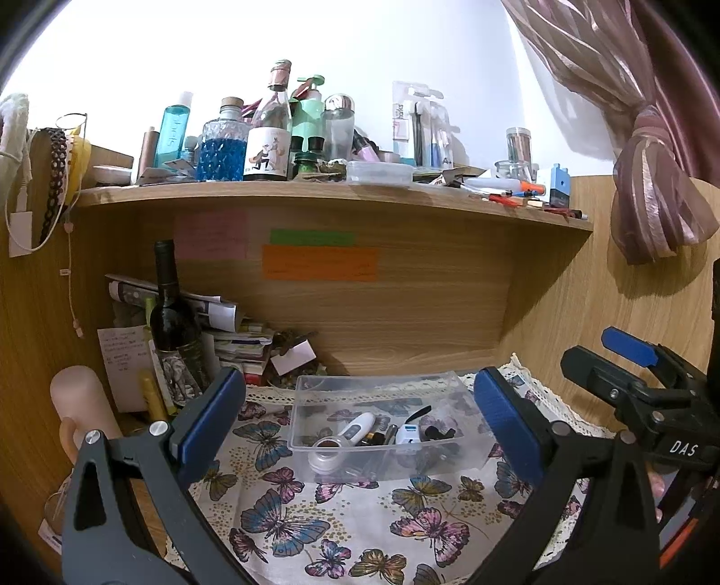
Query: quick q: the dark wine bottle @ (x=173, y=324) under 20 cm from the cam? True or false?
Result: False
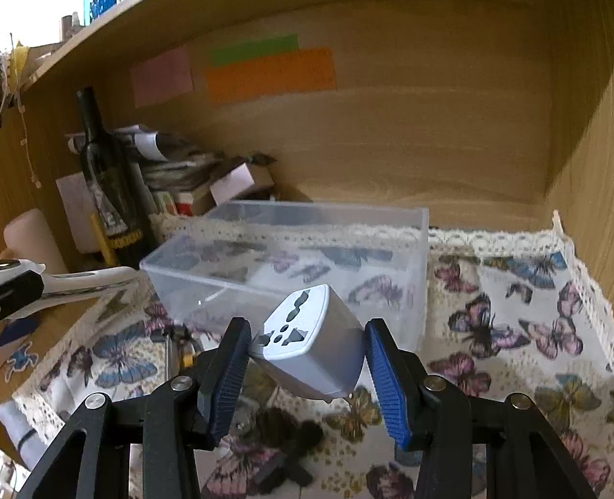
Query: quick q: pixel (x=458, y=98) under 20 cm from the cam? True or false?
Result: False
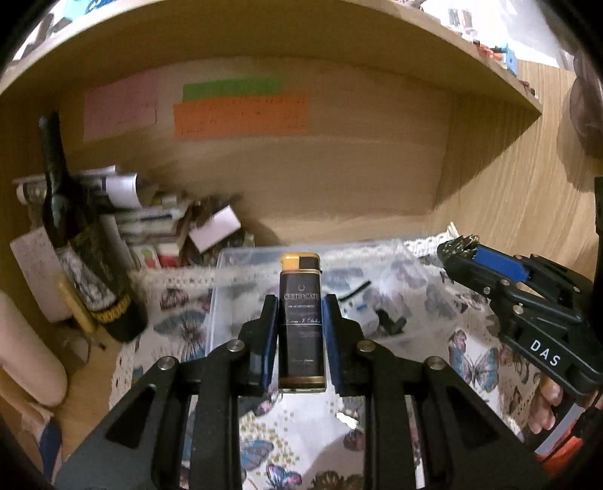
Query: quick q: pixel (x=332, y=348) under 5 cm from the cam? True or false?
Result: False
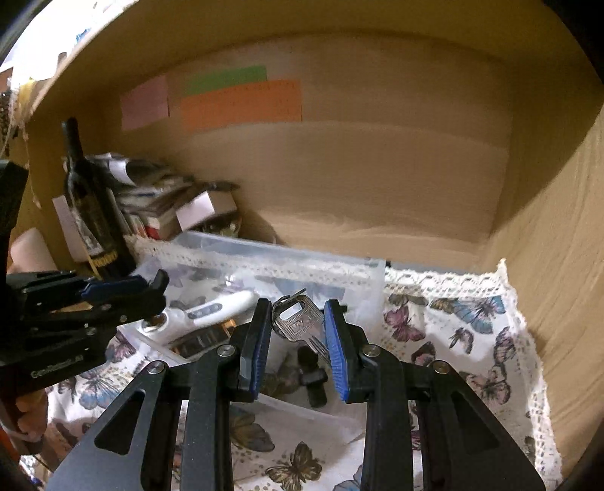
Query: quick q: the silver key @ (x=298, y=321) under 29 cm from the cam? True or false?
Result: True
